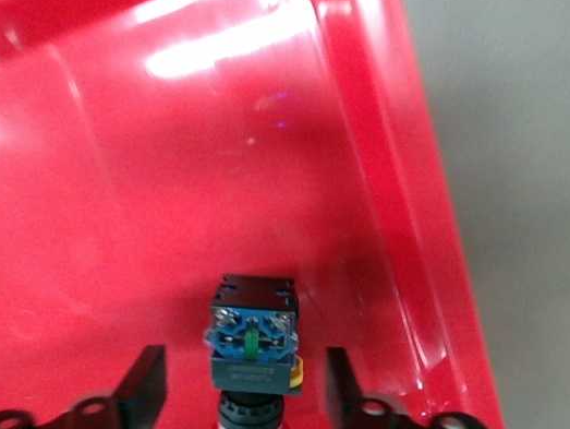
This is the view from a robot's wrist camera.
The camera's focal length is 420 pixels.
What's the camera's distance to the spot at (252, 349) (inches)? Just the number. 6.4
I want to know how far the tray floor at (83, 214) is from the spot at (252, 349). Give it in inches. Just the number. 3.6
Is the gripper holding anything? No, the gripper's jaws are open, with a small electrical part lying between them but not gripped.
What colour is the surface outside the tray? The surface outside the tray is grey.
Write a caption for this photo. An open black gripper is positioned around a small electrical switch component in a shiny red tray.
